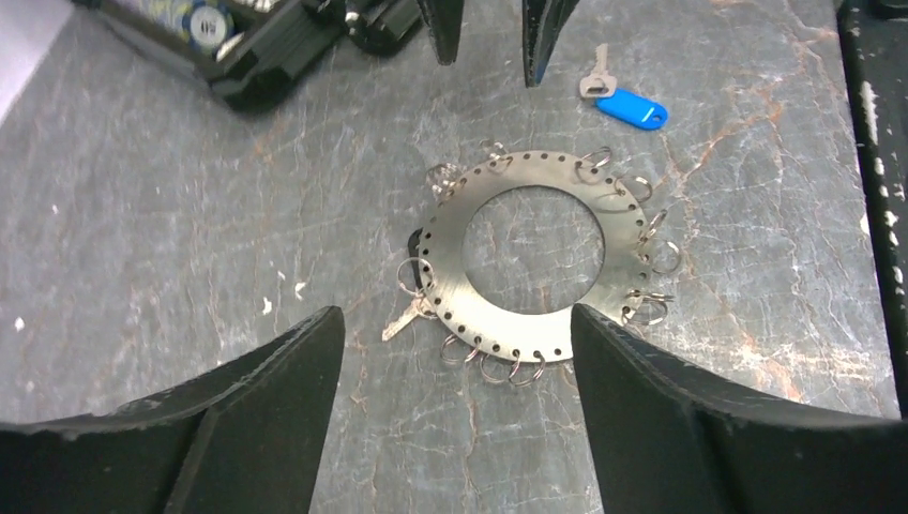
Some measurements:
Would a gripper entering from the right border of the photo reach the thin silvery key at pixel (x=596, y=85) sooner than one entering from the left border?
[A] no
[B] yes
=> B
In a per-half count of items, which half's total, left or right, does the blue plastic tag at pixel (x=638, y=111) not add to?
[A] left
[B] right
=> A
